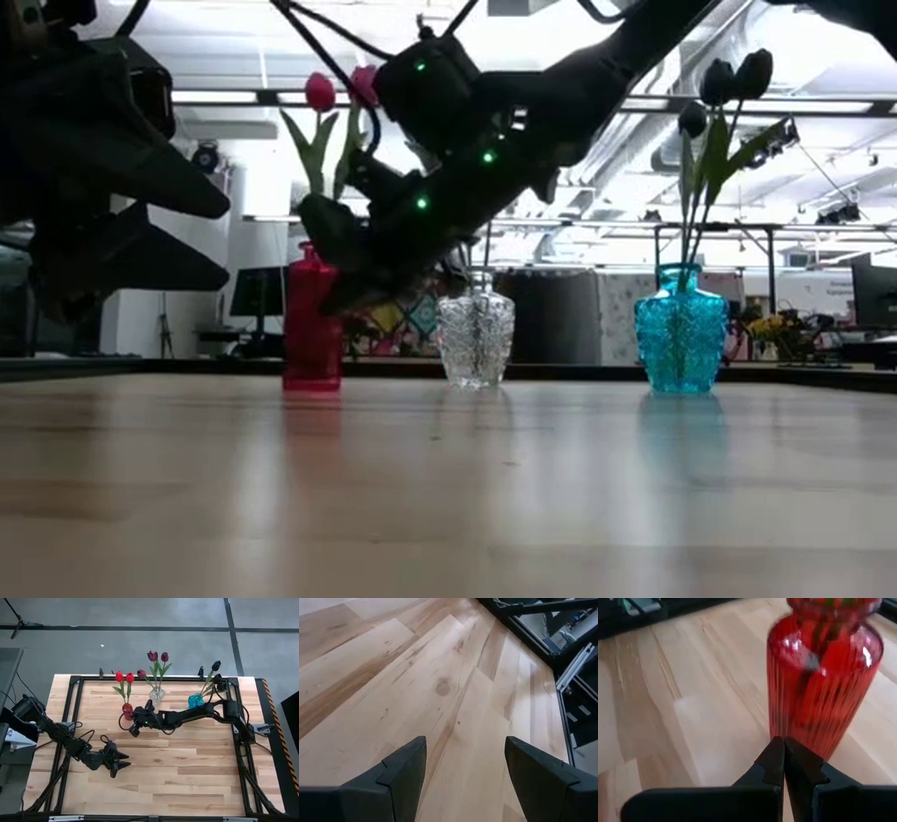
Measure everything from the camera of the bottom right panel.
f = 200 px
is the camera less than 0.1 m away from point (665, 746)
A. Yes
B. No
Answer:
B
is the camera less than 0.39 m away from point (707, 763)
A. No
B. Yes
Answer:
B
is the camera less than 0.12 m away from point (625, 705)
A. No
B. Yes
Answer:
A
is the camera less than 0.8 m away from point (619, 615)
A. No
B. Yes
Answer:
B
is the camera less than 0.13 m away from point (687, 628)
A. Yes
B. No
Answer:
B
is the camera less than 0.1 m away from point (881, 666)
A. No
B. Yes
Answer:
A
